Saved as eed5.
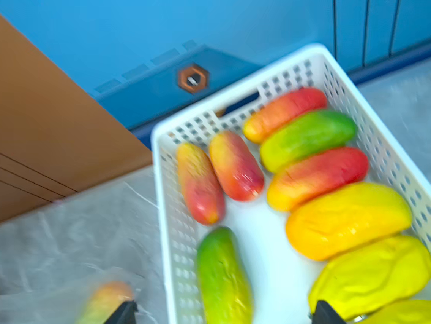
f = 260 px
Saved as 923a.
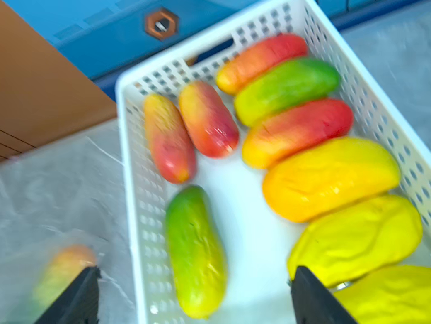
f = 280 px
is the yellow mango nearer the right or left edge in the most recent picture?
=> Right.
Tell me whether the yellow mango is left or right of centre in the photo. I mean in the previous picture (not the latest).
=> Right.
